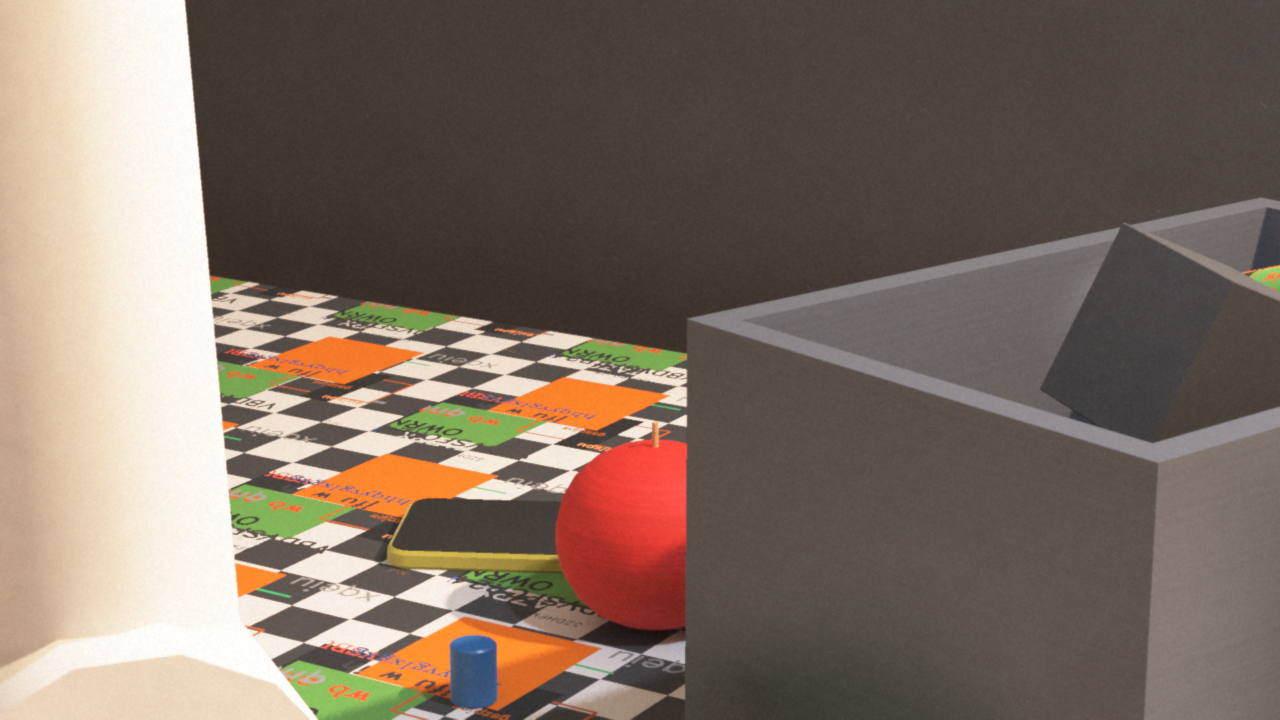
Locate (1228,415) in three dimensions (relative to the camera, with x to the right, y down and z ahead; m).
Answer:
(0.196, 0.018, 0.886)

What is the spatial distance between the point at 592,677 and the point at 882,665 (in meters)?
0.215

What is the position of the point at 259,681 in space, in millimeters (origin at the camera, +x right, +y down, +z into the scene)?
(-79, 66, 550)

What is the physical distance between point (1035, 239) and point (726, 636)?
0.595 metres

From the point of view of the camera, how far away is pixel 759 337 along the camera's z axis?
2.812 ft

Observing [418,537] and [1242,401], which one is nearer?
[1242,401]

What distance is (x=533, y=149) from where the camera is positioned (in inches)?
62.80

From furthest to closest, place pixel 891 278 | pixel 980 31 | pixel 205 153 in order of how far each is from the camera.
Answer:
pixel 205 153
pixel 980 31
pixel 891 278

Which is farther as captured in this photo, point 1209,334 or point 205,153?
point 205,153

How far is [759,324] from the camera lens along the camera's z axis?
0.884 meters

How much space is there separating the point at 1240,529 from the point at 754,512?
0.173 metres

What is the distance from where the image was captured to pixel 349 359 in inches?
57.54

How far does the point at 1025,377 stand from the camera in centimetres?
97.5

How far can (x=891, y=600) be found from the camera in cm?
82.5

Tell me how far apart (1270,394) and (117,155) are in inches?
19.04

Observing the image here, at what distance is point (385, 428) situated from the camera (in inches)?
52.68

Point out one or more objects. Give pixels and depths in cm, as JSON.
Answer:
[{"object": "cylinder", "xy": [473, 671], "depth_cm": 99.1}]

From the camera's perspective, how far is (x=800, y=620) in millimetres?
861
